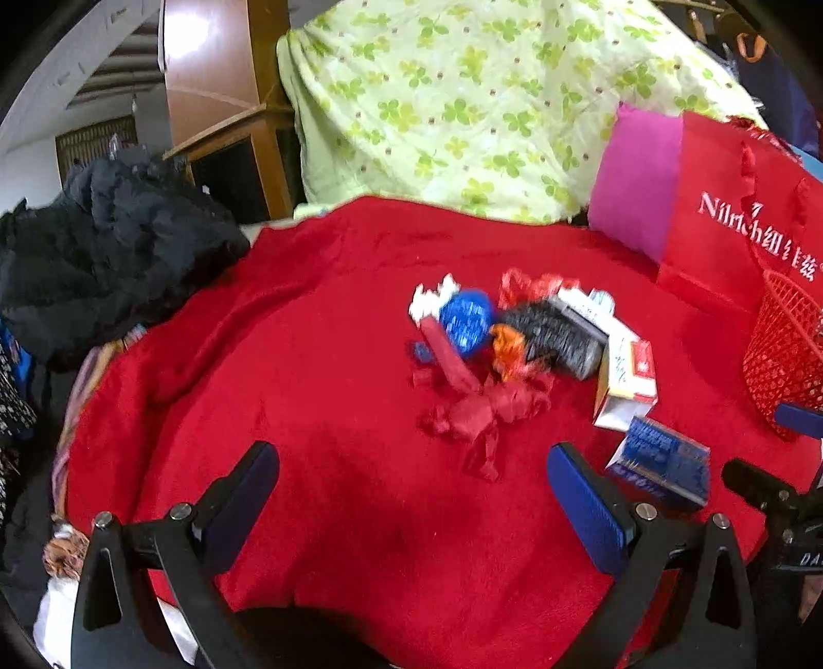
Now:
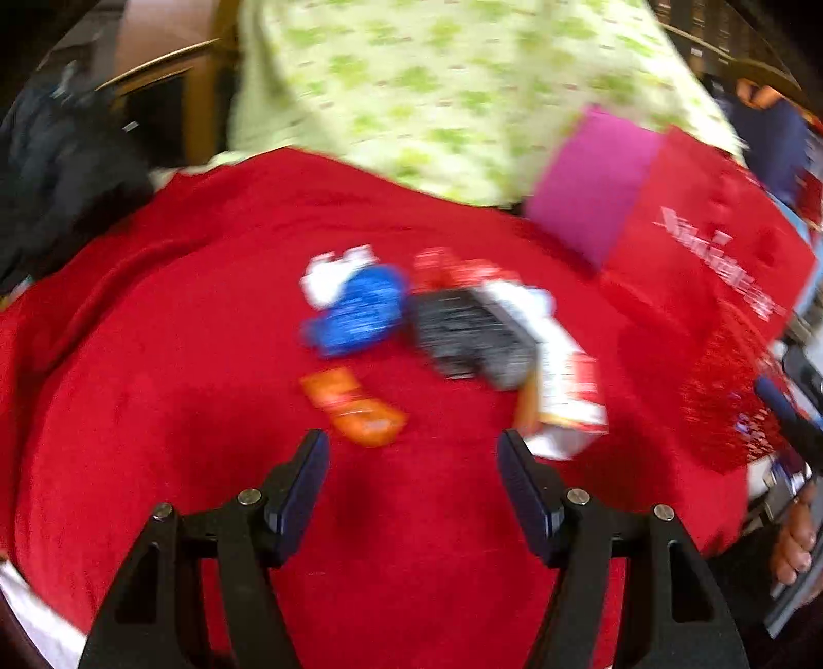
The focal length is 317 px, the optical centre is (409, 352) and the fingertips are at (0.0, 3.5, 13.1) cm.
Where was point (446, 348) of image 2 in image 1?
[531, 351]
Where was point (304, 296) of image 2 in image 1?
[409, 324]
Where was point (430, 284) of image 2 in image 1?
[515, 299]
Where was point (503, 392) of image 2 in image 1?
[581, 381]
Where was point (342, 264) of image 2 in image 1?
[440, 293]
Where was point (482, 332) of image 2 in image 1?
[560, 334]
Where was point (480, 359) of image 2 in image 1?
[559, 357]
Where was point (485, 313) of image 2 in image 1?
[562, 317]
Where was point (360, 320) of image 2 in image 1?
[459, 338]
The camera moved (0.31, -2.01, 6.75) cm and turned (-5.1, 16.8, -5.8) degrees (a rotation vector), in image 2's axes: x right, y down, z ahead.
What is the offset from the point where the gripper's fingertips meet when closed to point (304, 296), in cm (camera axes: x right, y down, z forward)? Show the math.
In image 1: (409, 324)
Lens distortion: too large to triangulate
Depth ≈ 33.8 cm
Right of the camera ≈ -11.9 cm
Down from the camera ≈ -6.3 cm
From the fingertips = (right, down, depth) - fingertips = (-11.9, -6.3, 33.8) - (0.0, 3.5, 13.1) = (-11.9, -9.8, 20.7) cm
Between the fingers? no
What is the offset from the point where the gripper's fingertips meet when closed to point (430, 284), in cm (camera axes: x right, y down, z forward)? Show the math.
In image 1: (515, 299)
Lens distortion: small
With the camera's turn undone = (515, 299) rotated by (5.1, -16.8, 5.8) degrees = (425, 279)
Parallax in x = 425 - 430 = -5 px, too small to triangulate
Depth ≈ 31.8 cm
Right of the camera ≈ 2.1 cm
Down from the camera ≈ -7.0 cm
From the fingertips = (right, down, depth) - fingertips = (2.1, -7.0, 31.8) - (0.0, 3.5, 13.1) = (2.1, -10.5, 18.7) cm
Between the fingers? no
